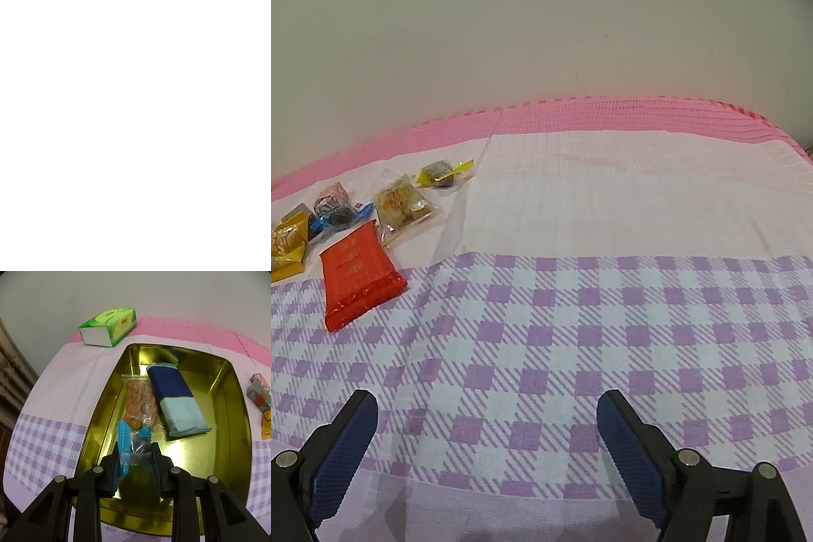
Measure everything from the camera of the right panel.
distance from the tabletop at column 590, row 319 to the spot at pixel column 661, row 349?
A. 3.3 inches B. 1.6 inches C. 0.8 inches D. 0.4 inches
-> B.
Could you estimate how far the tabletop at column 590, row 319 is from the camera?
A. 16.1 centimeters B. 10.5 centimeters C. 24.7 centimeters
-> A.
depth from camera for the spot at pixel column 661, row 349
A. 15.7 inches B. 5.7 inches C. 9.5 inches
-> B.
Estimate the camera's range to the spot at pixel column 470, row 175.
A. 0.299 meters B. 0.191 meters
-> A.
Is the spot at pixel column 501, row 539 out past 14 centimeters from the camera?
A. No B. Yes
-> A.
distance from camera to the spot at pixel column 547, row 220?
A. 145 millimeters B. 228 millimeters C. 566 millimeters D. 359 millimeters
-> B.
